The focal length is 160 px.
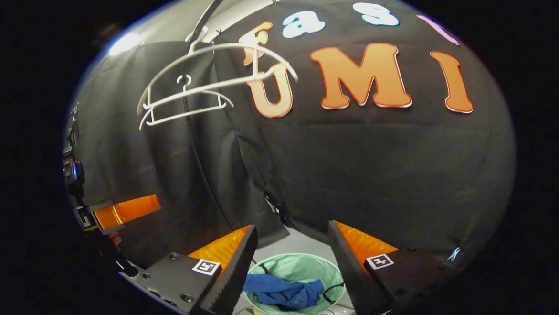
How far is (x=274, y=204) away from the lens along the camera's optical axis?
113.1 cm

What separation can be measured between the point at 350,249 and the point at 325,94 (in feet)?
2.215

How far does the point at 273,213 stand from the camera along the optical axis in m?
1.087

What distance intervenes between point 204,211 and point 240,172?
0.418 m

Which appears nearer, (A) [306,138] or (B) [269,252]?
(A) [306,138]

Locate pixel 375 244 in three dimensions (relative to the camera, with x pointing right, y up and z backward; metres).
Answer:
(0.074, -0.077, -0.083)

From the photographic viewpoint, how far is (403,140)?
1.523ft

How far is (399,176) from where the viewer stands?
1.683 ft

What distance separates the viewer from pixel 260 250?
0.981m

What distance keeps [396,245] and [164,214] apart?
148.3 centimetres

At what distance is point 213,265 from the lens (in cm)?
6.5

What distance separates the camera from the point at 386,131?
50.2cm

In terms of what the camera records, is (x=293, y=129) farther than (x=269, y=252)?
No

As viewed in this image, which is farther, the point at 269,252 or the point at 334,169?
the point at 269,252

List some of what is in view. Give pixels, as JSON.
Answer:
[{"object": "laundry hamper", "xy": [305, 266]}]

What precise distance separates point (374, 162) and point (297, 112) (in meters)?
0.465

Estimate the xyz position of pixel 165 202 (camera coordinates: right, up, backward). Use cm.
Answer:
(-72.3, -31.1, -72.9)

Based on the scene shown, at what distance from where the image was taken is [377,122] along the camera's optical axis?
51.6 cm
